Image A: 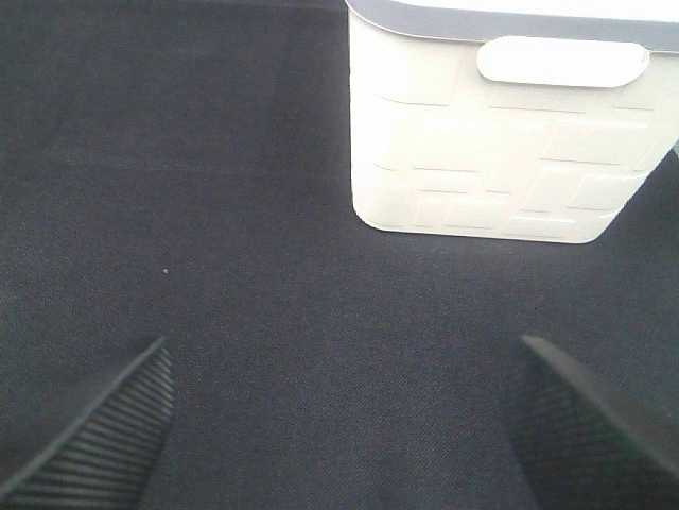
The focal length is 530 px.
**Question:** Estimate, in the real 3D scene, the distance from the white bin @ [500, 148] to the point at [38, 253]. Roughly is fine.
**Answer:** About 365 mm

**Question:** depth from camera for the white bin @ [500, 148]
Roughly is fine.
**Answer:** About 358 mm

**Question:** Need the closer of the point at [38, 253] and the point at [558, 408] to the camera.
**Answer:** The point at [558, 408]

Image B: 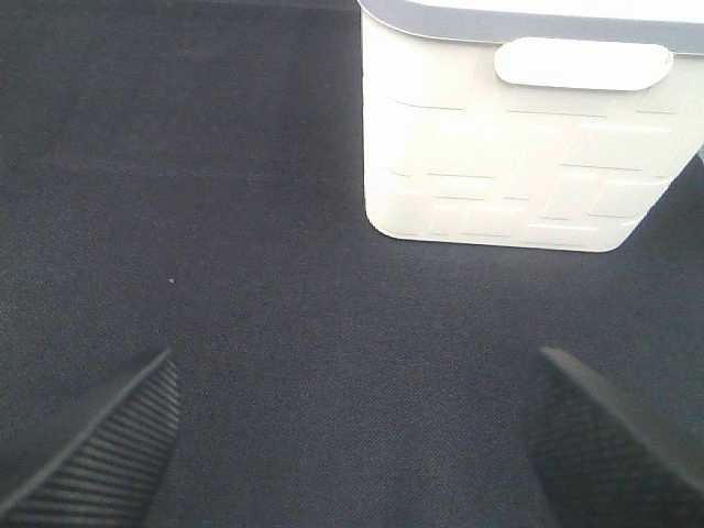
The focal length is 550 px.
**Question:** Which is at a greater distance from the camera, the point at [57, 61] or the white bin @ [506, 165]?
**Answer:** The point at [57, 61]

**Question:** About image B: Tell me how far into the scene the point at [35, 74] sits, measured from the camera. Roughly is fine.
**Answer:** About 578 mm

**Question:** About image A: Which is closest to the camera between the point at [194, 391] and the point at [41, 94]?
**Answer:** The point at [194, 391]

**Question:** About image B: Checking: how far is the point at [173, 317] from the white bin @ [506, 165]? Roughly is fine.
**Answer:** About 260 mm

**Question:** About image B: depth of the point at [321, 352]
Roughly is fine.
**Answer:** About 391 mm

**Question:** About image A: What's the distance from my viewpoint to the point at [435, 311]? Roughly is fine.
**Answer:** About 410 mm

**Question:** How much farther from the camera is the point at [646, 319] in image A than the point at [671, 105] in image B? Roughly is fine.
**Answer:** 95 mm

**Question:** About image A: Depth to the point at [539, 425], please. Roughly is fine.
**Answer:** About 102 mm

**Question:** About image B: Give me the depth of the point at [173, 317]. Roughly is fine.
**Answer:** About 405 mm

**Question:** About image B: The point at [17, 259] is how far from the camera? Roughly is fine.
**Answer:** About 432 mm

